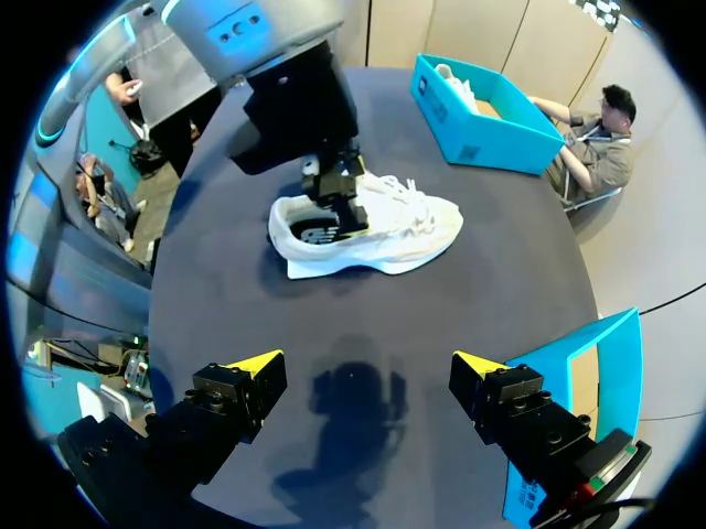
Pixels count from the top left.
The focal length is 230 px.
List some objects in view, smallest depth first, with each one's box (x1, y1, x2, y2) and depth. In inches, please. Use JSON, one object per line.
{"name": "white sneaker", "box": [268, 172, 463, 279], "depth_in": 11.6}
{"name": "blue open box", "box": [411, 54, 564, 175], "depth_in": 14.1}
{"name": "white sneaker", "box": [435, 64, 480, 115], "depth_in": 16.5}

